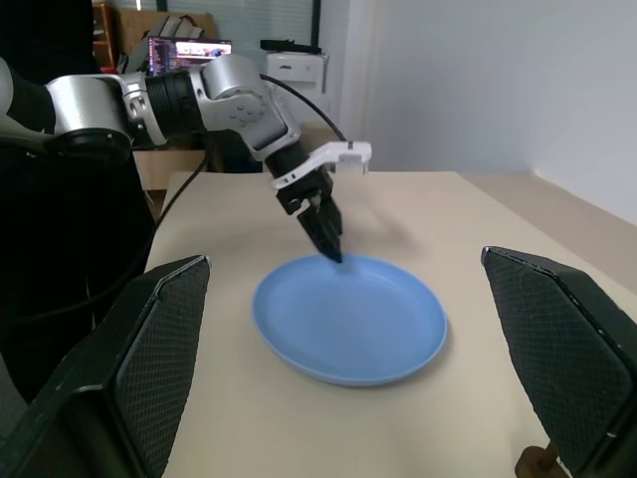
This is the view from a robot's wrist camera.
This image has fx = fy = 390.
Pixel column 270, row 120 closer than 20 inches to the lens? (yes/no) yes
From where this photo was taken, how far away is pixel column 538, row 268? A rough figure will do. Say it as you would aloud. three inches
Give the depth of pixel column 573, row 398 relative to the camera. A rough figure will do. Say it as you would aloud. three inches
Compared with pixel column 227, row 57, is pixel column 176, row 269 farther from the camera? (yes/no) no
